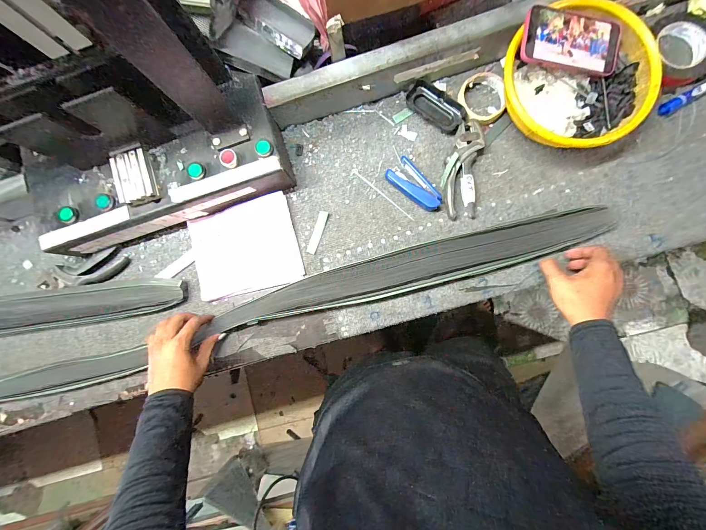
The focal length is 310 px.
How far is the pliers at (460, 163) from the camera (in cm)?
55.1
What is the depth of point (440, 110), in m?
0.560
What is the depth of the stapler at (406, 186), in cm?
55.9
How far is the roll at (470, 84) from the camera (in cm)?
55.5
